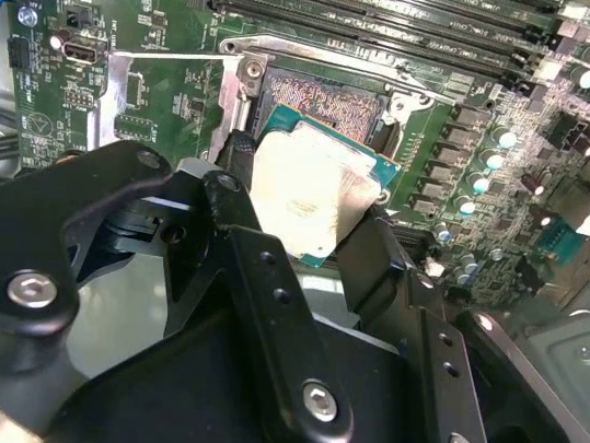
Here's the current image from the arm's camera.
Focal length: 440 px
Depth-wise, the surface at 312,8 or the surface at 71,188: which comes first?
(A) the surface at 312,8
(B) the surface at 71,188
(B) the surface at 71,188

What's the distance from my viewpoint to the surface at 412,194?
(A) 0.237 metres
(B) 0.127 metres
(C) 0.445 metres
(A) 0.237 metres

the surface at 415,167 vs the surface at 201,68, which is further away
(A) the surface at 415,167
(B) the surface at 201,68
(A) the surface at 415,167

Taking 0.3 metres as the threshold, is the surface at 331,141 beyond it from the camera?
(A) Yes
(B) No
(B) No

Say the depth of the surface at 277,100.
(A) 1.324 metres
(B) 0.201 metres
(C) 0.377 metres
(D) 0.707 metres
(B) 0.201 metres

